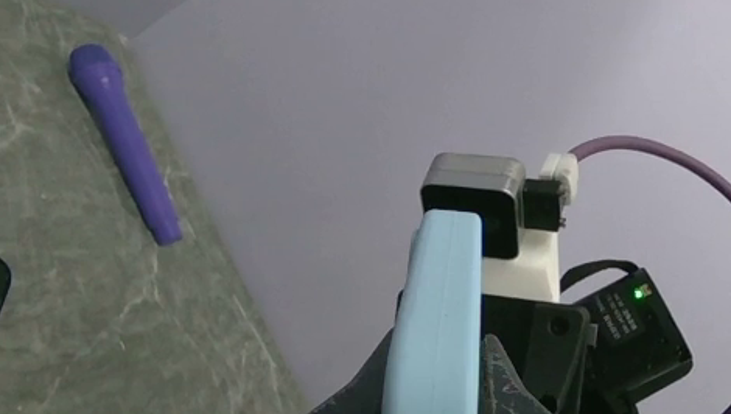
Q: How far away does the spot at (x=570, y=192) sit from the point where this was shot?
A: Looks like 0.288 m.
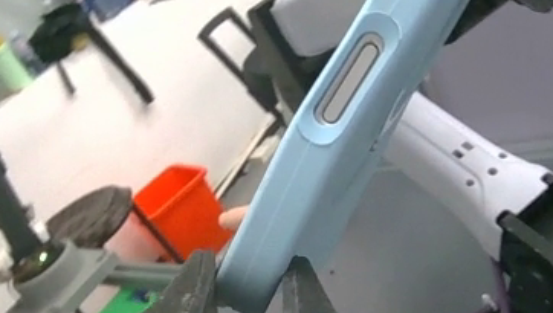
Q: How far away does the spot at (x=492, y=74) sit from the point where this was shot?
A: Looks like 0.768 m.
